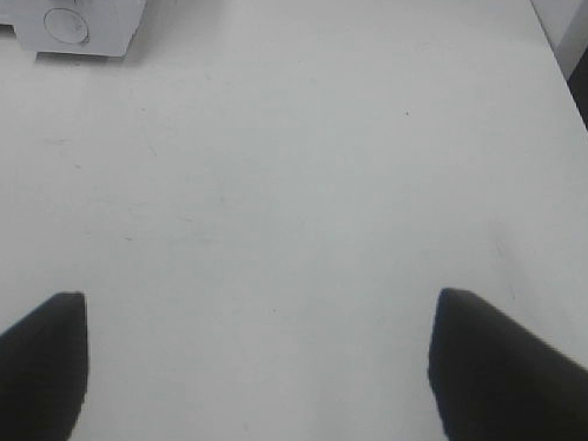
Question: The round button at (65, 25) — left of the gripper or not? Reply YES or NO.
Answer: YES

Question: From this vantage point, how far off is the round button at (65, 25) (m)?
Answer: 0.496

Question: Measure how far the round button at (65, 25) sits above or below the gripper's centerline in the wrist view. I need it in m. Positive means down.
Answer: -0.016

